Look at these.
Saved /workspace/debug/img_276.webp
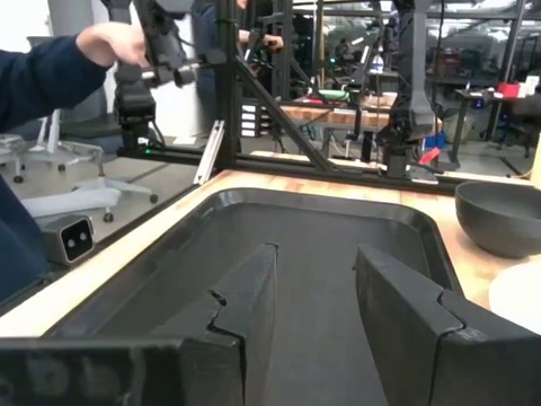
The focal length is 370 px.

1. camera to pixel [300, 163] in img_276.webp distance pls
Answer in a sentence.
Pixel [300, 163] in img_276.webp sits 808 millimetres from the camera.
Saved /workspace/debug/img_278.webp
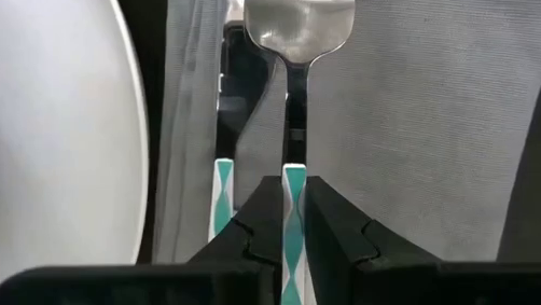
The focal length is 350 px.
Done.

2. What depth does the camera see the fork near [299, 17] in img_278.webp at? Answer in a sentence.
The fork near [299, 17] in img_278.webp sits 112 millimetres from the camera.
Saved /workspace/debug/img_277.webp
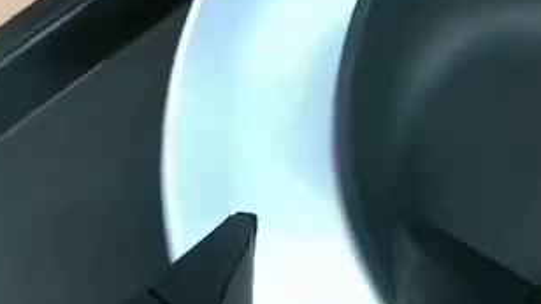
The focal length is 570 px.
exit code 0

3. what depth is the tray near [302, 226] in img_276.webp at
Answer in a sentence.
The distance from the camera to the tray near [302, 226] in img_276.webp is 560 millimetres.
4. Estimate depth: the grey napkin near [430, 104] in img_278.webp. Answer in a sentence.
Measured from the camera, the grey napkin near [430, 104] in img_278.webp is 115 millimetres away.
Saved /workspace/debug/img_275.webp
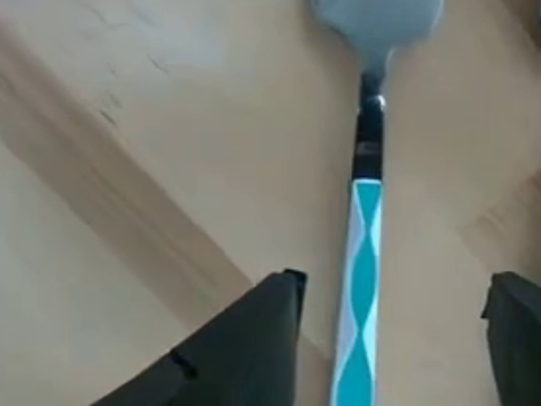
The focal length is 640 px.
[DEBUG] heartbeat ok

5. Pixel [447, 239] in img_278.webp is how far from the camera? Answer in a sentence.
The distance from the camera to pixel [447, 239] in img_278.webp is 123 millimetres.
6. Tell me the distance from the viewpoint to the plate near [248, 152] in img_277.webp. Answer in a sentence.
In camera coordinates, the plate near [248, 152] in img_277.webp has a depth of 180 millimetres.
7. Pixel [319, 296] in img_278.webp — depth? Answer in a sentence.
Pixel [319, 296] in img_278.webp lies at roughly 84 millimetres from the camera.
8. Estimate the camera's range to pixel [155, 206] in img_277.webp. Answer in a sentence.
The range from the camera to pixel [155, 206] in img_277.webp is 192 millimetres.
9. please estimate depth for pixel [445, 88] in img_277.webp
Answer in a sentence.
In camera coordinates, pixel [445, 88] in img_277.webp has a depth of 160 millimetres.
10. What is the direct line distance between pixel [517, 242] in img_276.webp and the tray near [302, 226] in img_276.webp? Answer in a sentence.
Pixel [517, 242] in img_276.webp and the tray near [302, 226] in img_276.webp are 286 millimetres apart.
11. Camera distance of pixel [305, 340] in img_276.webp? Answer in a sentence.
The camera sees pixel [305, 340] in img_276.webp at a depth of 343 millimetres.
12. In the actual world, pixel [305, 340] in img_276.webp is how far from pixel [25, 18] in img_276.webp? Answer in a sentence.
The real-world distance between pixel [305, 340] in img_276.webp and pixel [25, 18] in img_276.webp is approximately 3654 millimetres.
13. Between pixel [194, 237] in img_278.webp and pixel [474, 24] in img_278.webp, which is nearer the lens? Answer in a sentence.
Between pixel [474, 24] in img_278.webp and pixel [194, 237] in img_278.webp, the lens is nearest to pixel [474, 24] in img_278.webp.
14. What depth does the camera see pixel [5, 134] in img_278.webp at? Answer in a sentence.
The z-distance from the camera to pixel [5, 134] in img_278.webp is 145 millimetres.
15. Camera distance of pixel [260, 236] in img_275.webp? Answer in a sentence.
The range from the camera to pixel [260, 236] in img_275.webp is 149 millimetres.
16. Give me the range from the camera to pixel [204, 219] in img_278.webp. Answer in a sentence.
Looking through the camera, pixel [204, 219] in img_278.webp is about 141 millimetres away.
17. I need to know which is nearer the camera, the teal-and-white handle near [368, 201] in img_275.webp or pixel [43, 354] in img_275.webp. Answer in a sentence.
Out of the teal-and-white handle near [368, 201] in img_275.webp and pixel [43, 354] in img_275.webp, closest to the camera is the teal-and-white handle near [368, 201] in img_275.webp.
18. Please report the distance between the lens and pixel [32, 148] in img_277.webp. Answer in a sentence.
Looking through the camera, pixel [32, 148] in img_277.webp is about 193 millimetres away.
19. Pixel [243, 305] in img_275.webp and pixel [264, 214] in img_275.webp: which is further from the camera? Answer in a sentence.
When pixel [243, 305] in img_275.webp and pixel [264, 214] in img_275.webp are compared by camera distance, the farther is pixel [264, 214] in img_275.webp.
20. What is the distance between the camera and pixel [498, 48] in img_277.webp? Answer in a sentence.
The range from the camera to pixel [498, 48] in img_277.webp is 162 millimetres.
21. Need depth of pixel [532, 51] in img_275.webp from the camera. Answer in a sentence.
Pixel [532, 51] in img_275.webp appears at a camera distance of 133 millimetres.
